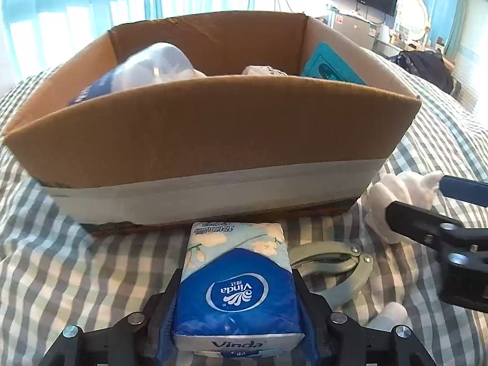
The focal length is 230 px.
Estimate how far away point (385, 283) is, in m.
0.132
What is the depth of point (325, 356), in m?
0.062
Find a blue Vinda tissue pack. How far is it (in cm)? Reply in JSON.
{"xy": [237, 305], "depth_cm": 8.5}
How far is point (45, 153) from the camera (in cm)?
7.6
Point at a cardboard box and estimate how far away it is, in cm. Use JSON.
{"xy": [224, 144], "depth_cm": 9.2}
